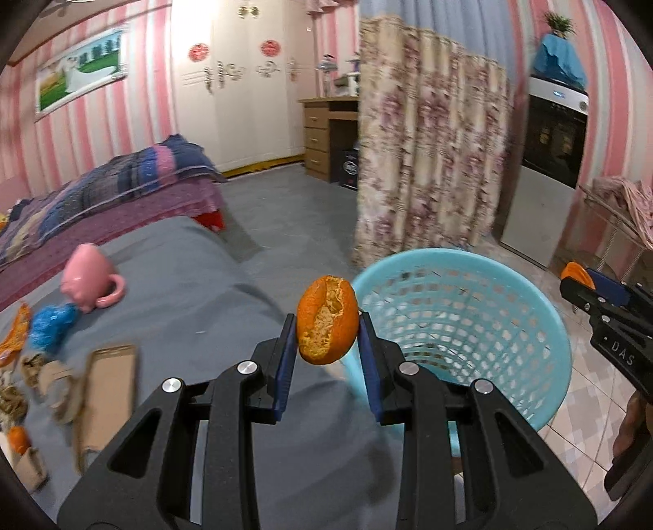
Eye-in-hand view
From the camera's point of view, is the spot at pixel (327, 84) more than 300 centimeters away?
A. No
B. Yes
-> A
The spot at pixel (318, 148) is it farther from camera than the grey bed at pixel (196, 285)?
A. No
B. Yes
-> B
